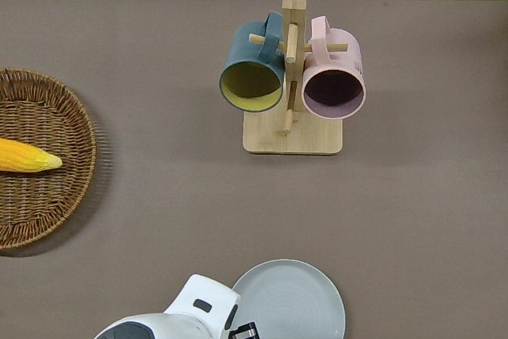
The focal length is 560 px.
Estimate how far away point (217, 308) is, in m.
0.631
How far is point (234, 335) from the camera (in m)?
0.724
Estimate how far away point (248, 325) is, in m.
0.742
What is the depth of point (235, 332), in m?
0.720
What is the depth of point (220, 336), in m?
0.618
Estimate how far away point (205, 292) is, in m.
0.639
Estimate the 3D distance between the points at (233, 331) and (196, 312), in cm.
10.5
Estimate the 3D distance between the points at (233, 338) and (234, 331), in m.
0.018
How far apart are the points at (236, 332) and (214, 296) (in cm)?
10.9
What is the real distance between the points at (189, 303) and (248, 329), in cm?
13.4
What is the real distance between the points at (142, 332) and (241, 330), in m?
0.279
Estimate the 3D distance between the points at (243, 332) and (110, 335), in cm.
26.0
